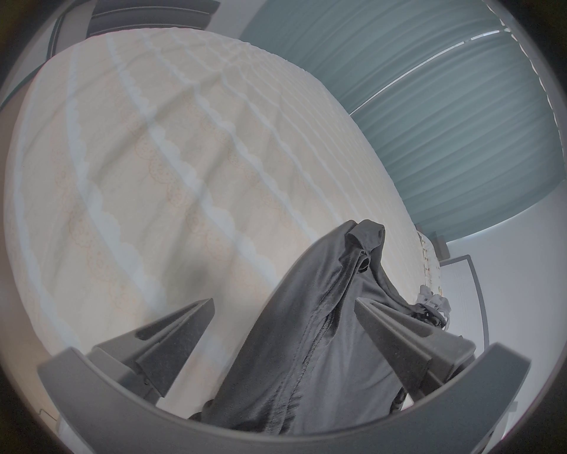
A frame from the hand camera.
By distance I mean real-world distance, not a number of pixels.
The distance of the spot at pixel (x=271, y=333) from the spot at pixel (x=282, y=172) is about 178 millimeters.
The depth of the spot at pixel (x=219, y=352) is 87 millimeters.
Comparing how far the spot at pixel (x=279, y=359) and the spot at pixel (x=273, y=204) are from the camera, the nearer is the spot at pixel (x=279, y=359).
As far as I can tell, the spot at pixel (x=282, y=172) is 193 millimeters from the camera.
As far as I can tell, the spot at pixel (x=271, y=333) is 108 millimeters from the camera.
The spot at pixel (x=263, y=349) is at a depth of 98 millimeters.
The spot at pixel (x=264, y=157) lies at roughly 181 millimeters from the camera.
